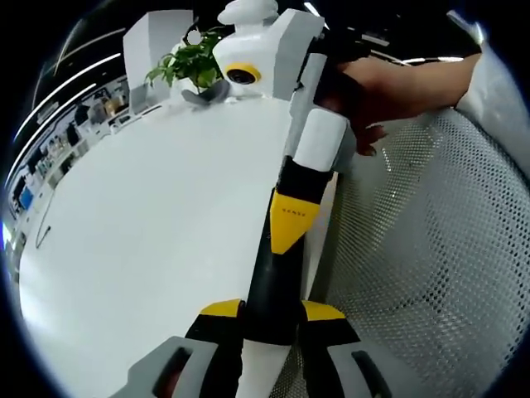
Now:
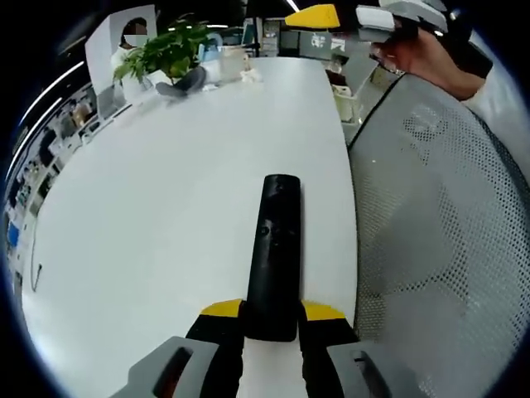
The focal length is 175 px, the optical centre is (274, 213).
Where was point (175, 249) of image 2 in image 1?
[164, 227]
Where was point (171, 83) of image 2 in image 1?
[197, 92]
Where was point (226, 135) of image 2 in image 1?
[232, 144]
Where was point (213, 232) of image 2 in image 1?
[197, 218]
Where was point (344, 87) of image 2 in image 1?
hidden
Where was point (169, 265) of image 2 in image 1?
[156, 239]
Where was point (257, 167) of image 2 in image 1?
[250, 172]
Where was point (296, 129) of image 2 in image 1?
hidden
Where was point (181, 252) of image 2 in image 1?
[168, 230]
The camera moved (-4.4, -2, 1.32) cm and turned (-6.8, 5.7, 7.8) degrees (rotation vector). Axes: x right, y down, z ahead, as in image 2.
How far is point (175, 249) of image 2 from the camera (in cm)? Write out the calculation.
Same point in image 1: (164, 227)
Lens distortion: too large to triangulate
Estimated depth ≈ 14.4 cm
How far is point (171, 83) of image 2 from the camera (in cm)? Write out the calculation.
Same point in image 1: (197, 92)
Lens distortion: too large to triangulate
Estimated depth ≈ 39.5 cm
